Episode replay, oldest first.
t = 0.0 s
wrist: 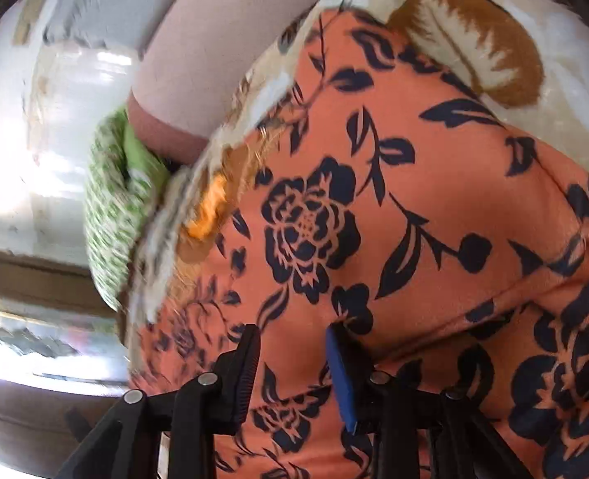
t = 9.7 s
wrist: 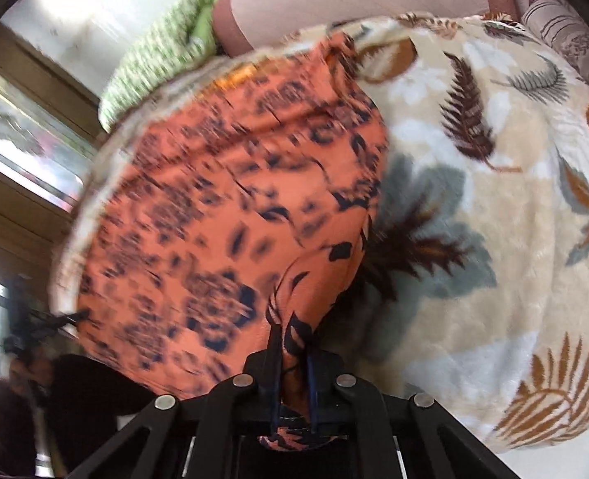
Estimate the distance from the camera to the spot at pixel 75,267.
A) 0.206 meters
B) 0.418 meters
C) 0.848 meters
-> B
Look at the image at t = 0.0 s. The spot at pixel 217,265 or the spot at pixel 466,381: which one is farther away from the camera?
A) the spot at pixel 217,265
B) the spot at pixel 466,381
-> A
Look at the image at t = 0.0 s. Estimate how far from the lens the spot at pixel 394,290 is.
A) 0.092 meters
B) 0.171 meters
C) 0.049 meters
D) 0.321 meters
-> A
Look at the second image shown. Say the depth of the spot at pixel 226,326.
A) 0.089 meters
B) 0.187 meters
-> B
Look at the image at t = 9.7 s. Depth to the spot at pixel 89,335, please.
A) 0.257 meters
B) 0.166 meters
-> A
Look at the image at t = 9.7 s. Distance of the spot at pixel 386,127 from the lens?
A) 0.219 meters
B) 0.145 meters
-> A
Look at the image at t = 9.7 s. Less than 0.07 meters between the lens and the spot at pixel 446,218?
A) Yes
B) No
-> B
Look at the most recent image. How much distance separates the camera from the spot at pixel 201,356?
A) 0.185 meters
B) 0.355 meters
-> A
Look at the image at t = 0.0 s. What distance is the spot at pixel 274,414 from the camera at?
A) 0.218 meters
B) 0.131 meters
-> B
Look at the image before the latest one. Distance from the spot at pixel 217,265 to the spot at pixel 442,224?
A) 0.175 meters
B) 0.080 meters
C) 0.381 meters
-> A
